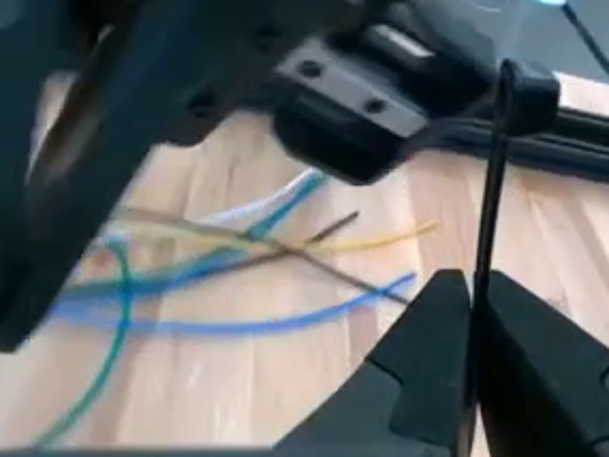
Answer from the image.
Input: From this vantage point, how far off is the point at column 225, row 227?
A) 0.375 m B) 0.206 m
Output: A)
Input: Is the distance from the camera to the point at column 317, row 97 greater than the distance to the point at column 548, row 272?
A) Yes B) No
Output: B)
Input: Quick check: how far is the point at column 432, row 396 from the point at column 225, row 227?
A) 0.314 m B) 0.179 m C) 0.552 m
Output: A)
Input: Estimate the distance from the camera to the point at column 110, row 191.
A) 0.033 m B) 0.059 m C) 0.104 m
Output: C)
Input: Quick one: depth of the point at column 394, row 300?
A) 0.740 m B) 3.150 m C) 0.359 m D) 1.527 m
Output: C)
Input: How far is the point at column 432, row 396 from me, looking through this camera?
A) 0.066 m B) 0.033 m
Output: A)
